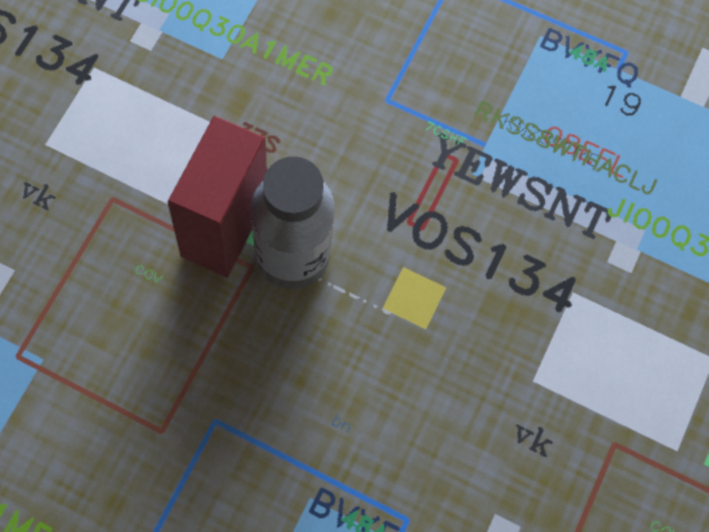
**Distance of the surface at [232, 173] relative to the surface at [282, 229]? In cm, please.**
about 4 cm

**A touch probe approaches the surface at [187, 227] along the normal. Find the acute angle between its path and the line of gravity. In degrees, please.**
about 90°

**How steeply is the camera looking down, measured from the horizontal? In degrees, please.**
about 71°

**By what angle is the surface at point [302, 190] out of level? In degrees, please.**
about 0°

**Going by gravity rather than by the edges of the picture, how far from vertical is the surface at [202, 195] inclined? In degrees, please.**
about 90°

